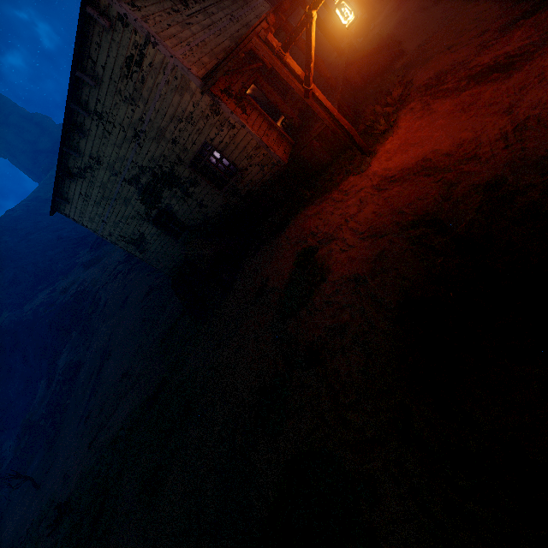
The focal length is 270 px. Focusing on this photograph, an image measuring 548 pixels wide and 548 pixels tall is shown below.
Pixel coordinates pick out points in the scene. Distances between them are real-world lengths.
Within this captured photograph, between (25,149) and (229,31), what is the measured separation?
315 ft

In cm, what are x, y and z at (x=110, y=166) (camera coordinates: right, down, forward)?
(-623, -408, 1041)

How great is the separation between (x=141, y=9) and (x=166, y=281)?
631 inches

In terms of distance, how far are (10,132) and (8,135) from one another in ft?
4.38

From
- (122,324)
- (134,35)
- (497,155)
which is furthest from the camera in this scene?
(122,324)

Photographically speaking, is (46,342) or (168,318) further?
(46,342)

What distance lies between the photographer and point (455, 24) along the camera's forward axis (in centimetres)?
728

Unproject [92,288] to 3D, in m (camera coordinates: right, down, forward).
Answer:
(-18.25, 1.51, 27.61)

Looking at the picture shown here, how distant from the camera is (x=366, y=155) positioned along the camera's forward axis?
675 centimetres

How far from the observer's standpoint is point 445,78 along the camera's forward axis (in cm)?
608

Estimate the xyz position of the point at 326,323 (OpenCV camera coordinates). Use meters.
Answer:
(0.88, 0.83, 4.59)

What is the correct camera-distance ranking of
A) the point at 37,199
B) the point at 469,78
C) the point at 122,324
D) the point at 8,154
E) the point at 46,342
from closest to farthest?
the point at 469,78 → the point at 122,324 → the point at 46,342 → the point at 37,199 → the point at 8,154

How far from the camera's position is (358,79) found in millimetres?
9875

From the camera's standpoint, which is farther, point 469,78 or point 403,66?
point 403,66

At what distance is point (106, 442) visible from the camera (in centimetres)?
1057

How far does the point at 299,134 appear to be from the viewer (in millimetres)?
9672

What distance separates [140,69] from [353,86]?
716cm

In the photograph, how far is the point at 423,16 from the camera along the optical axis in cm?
959

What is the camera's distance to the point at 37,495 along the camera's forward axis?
587 inches

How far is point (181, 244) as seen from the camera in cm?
1311

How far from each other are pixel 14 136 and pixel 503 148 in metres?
107

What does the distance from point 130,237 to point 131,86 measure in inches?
287

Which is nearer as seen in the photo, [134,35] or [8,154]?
[134,35]
